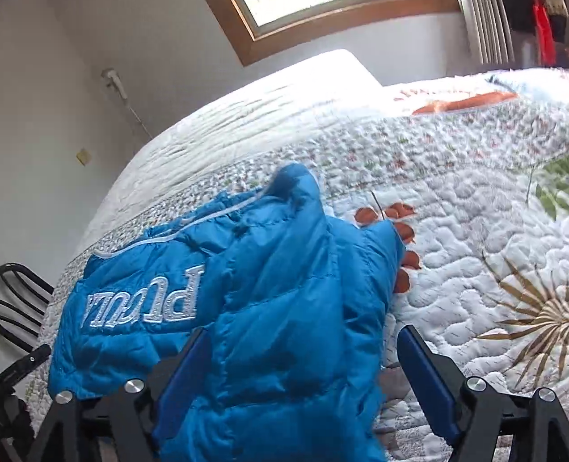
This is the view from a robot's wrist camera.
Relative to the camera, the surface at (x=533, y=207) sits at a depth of 18.5 centimeters.
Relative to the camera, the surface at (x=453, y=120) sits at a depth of 32.0 centimeters.
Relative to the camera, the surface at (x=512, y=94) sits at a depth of 31.3 centimeters.
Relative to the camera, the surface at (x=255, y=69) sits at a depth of 149.7 centimeters.
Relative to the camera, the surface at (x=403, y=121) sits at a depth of 33.6 centimeters.
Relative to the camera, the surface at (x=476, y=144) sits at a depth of 27.1 centimeters.
